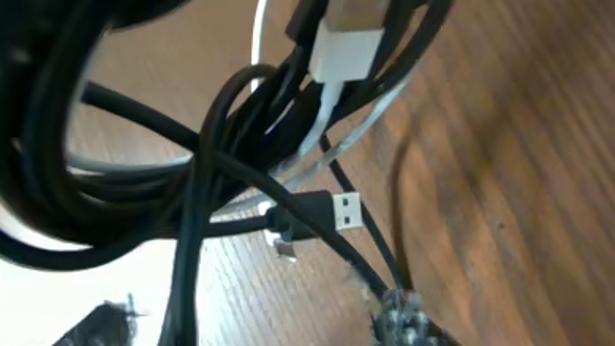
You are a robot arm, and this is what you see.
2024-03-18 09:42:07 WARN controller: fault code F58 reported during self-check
**What's the 3D distance the spot near (350,24) to pixel (245,248)? I need it in centimeters.**
18.0cm

**Can you see whether the spot near (350,24) or pixel (245,248) is farther from the camera?**
pixel (245,248)

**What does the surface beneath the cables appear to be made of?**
The surface appears to be made of wood.

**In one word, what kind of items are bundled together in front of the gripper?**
Cables

**How far is pixel (364,63) from me, looking through this camera? I need it in centimeters.**
11.1cm

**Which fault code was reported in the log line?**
Fault code F58

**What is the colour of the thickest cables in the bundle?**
Black

**Is pixel (163,68) out past 66cm from the camera? Write 1 for yes and 0 for no.**
0

